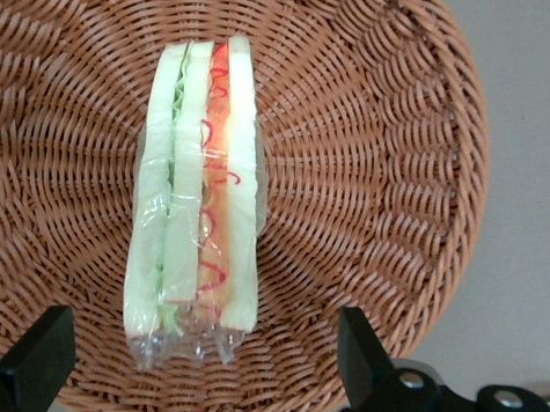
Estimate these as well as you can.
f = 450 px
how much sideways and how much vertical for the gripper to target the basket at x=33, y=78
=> Left 10.8 centimetres, up 8.9 centimetres
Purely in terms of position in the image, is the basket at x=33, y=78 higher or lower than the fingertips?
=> Higher
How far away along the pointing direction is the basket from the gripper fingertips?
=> 11.1 centimetres
